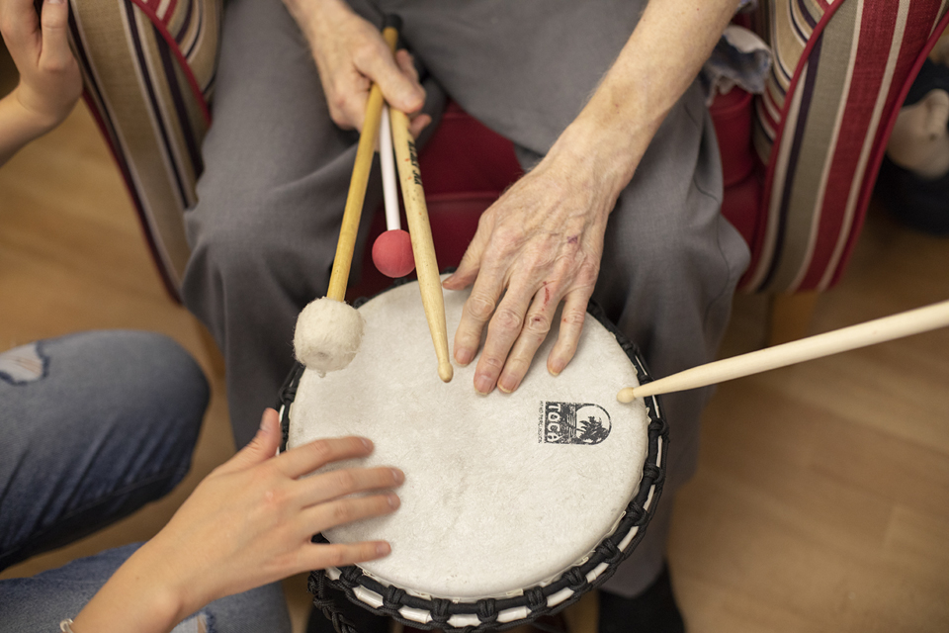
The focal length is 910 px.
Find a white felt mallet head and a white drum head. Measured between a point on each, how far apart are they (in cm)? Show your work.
White felt mallet head: at (327, 335), depth ≈ 61.9 cm
White drum head: at (480, 455), depth ≈ 67.2 cm
Difference across the image ≈ 13.7 cm
Depth difference = 67.2 - 61.9 = 5.3 cm
Straight-line distance = sqrt(difference across the image^2 + depth difference^2) = sqrt(13.7^2 + 5.3^2) = 14.7 cm
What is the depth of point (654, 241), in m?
0.787
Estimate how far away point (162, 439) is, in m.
0.850
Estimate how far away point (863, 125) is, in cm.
86.3
